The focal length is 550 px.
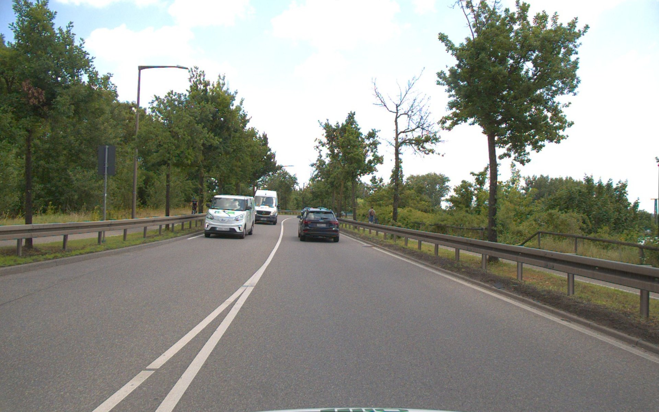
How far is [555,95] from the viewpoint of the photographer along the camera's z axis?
14576mm

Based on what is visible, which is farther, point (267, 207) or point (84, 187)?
point (267, 207)

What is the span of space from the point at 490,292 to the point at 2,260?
10.4 metres

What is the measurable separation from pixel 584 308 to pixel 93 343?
6562mm

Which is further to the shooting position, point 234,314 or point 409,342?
point 234,314

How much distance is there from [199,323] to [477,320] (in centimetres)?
376

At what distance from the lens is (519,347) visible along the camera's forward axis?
20.5ft

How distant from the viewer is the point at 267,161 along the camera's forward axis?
241 ft

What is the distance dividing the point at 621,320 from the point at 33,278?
10.3 meters

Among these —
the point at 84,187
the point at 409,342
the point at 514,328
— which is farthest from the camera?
the point at 84,187

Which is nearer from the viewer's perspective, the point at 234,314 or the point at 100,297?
the point at 234,314

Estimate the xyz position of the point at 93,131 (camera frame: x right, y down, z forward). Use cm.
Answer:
(-1348, -378, 3093)

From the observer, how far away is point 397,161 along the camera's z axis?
27173 millimetres

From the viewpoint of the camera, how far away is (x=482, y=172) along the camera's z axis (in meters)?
33.1

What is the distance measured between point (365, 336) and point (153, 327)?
2671 millimetres

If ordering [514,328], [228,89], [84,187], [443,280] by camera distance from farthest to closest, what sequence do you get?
[228,89] → [84,187] → [443,280] → [514,328]

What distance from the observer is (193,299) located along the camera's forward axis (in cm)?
887

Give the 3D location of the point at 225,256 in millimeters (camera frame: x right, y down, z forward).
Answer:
(-3178, 1498, 16097)

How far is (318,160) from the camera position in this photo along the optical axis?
7171 centimetres

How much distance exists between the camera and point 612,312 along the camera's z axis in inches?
299

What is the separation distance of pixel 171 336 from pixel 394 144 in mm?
21821

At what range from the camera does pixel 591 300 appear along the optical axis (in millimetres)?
8721

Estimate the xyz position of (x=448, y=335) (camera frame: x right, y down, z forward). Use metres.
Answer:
(1.38, 1.55, 6.76)
